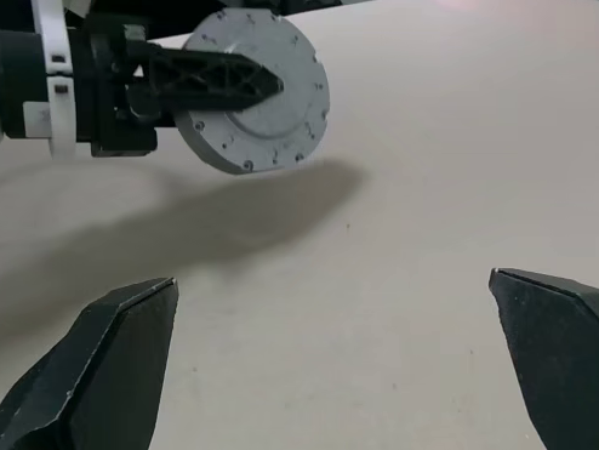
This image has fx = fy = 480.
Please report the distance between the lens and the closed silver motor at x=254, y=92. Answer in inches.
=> 10 in
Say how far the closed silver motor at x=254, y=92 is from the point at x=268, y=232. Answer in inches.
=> 3 in
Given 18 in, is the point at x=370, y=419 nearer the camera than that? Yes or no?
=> yes
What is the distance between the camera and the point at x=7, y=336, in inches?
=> 9 in
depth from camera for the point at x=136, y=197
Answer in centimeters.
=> 33 cm
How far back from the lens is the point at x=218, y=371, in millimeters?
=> 215 mm
